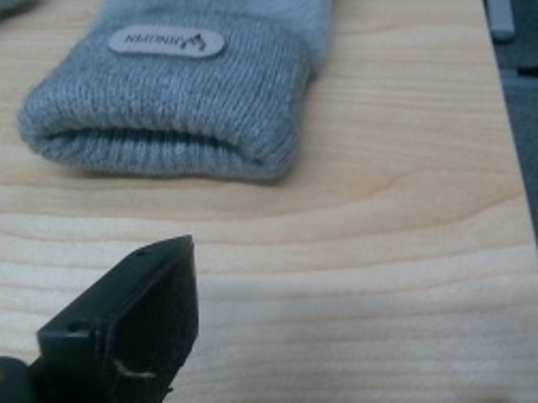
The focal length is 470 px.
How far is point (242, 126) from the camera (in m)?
0.137
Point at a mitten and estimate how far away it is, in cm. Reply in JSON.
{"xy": [167, 99], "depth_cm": 13.6}
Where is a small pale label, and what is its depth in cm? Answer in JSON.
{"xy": [141, 39], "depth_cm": 14.9}
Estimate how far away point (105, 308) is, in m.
0.066
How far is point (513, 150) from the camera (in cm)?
16.7
